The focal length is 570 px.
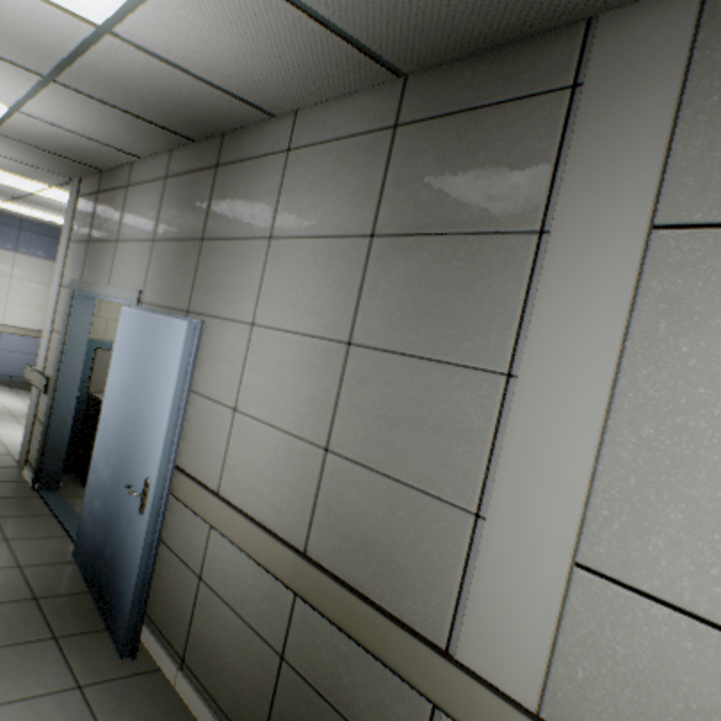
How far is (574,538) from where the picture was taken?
5.60 ft

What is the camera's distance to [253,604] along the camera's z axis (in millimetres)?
2773

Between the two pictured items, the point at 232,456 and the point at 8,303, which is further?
the point at 8,303

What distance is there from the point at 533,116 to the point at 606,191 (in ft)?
1.45

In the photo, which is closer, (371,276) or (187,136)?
(371,276)

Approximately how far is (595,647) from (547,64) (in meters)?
1.86

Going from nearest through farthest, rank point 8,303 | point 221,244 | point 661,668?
point 661,668 → point 221,244 → point 8,303

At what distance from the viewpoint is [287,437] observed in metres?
2.77

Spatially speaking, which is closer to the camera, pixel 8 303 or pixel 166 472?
pixel 166 472

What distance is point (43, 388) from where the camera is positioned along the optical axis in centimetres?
573

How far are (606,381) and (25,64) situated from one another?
3459 millimetres

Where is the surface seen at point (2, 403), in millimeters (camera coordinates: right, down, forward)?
(-6192, 736, 9356)

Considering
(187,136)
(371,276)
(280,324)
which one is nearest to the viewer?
(371,276)

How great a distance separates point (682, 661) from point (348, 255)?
1.90m

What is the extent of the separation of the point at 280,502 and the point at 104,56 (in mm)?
2431

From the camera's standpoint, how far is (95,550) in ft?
12.8

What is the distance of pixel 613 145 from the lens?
180 centimetres

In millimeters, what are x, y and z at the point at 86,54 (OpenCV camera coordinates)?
(-1421, -1579, 2845)

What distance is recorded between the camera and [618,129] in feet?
5.88

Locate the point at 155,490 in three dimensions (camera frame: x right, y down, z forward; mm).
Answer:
(-1199, 755, 3221)

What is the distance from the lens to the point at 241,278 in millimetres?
3286

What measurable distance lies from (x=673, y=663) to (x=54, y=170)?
6.50 meters

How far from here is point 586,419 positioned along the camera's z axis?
173 centimetres
